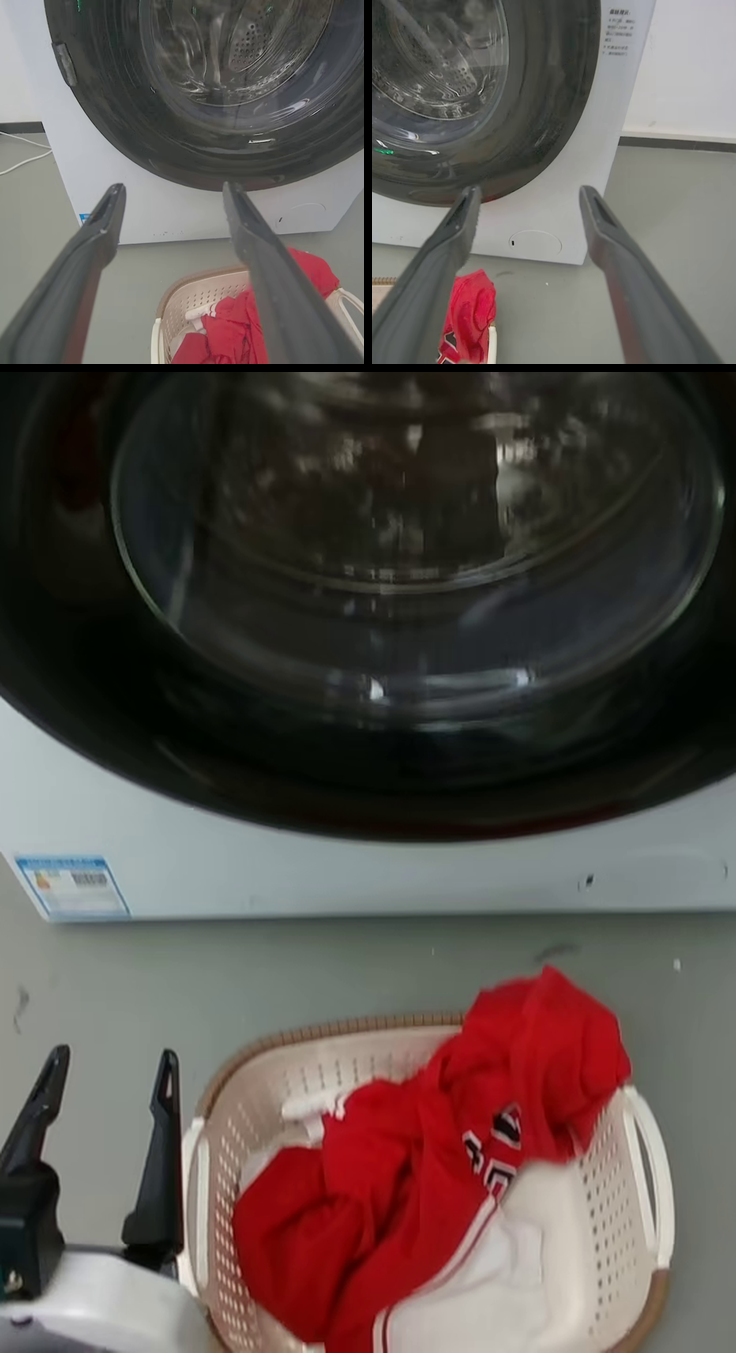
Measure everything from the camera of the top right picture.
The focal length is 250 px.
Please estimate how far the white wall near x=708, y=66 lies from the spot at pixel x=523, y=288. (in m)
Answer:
0.890 m
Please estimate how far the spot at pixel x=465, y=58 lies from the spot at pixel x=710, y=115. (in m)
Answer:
0.929 m
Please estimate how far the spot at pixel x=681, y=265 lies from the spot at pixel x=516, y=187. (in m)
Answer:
0.468 m
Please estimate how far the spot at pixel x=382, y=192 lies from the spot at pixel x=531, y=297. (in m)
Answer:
0.365 m
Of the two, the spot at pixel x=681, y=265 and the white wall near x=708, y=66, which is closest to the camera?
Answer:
the spot at pixel x=681, y=265
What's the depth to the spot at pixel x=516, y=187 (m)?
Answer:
0.386 m
